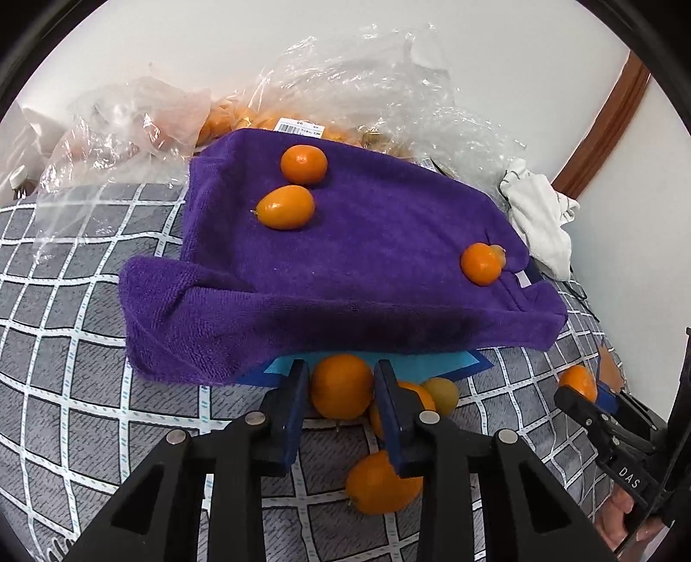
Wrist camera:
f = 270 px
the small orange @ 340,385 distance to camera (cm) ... 11
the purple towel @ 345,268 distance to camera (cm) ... 18
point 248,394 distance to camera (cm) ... 12
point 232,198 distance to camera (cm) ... 17
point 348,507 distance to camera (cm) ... 10
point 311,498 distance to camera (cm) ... 10
